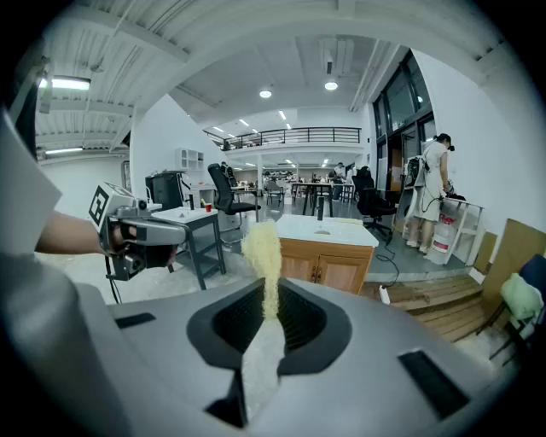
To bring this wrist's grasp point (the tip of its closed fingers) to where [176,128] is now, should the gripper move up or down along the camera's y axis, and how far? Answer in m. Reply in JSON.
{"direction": "up", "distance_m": 2.515}

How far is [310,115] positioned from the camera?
5.195 meters

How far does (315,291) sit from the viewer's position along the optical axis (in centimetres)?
7.9

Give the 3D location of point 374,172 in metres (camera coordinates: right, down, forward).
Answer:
(4.120, -1.708, 4.382)

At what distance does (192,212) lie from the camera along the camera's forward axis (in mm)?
1174

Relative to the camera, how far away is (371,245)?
55.8cm

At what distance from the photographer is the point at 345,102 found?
426.9 cm

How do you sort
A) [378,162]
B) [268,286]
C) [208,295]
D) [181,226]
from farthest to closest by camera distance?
[378,162] > [181,226] > [268,286] > [208,295]

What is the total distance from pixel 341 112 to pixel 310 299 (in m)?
7.475

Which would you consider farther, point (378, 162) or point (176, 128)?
point (378, 162)

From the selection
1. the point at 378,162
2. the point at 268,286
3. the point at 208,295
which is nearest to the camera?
the point at 208,295

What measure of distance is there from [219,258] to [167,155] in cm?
333.0

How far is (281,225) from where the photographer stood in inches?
33.17

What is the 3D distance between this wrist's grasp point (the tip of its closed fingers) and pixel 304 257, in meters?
0.635

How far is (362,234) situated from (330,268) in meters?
0.275

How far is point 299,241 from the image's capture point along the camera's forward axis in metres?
0.674

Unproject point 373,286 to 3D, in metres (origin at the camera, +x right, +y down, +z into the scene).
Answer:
(0.897, 0.656, 0.901)

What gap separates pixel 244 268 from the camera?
4.426 ft

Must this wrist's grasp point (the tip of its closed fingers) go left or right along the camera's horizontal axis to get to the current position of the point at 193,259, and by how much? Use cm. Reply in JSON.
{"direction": "left", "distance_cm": 70.6}

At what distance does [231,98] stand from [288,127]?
3127mm

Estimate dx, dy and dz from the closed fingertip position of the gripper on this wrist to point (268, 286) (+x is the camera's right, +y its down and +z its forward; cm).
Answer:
(0.2, 0.6, -1.1)

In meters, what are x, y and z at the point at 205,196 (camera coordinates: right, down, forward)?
(-2.383, -0.600, 4.084)

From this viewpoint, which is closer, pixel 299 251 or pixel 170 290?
pixel 299 251

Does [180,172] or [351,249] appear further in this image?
[180,172]

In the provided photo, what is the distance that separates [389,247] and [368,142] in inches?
204.99

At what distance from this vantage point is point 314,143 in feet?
17.913

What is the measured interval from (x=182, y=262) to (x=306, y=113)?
7264 mm
